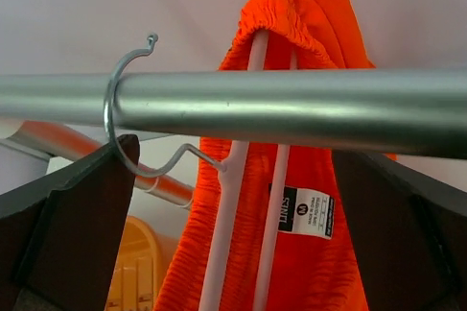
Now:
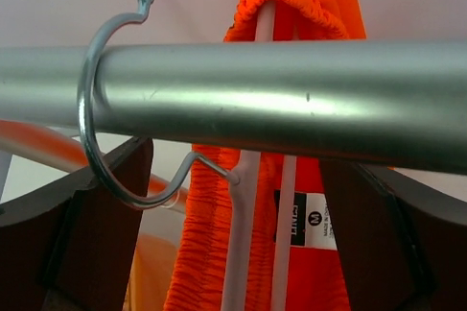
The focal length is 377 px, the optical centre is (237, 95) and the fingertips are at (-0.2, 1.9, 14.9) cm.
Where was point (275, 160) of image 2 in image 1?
[270, 158]
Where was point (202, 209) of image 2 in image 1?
[206, 196]
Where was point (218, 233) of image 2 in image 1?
[215, 215]
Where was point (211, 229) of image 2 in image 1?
[212, 212]
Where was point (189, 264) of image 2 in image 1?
[192, 237]
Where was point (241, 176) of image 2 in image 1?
[228, 166]
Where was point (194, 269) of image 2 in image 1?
[195, 241]
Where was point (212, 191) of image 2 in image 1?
[215, 181]
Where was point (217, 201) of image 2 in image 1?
[218, 189]
